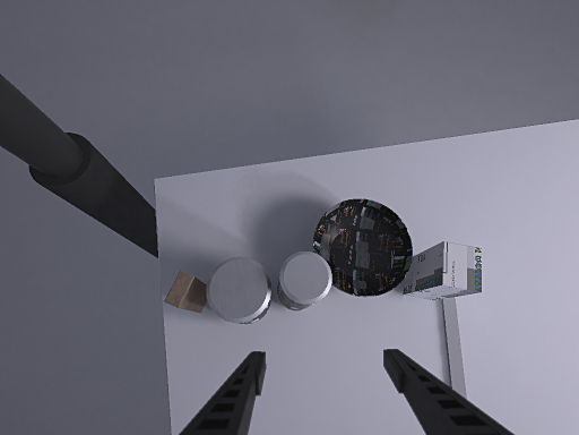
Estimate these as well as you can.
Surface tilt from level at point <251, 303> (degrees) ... 0°
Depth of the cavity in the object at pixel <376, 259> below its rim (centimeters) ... 4.4cm
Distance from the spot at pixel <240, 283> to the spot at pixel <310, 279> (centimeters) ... 7.1cm
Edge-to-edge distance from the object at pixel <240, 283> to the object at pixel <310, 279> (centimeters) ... 0.8cm
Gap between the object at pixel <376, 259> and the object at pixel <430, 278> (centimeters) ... 0.9cm
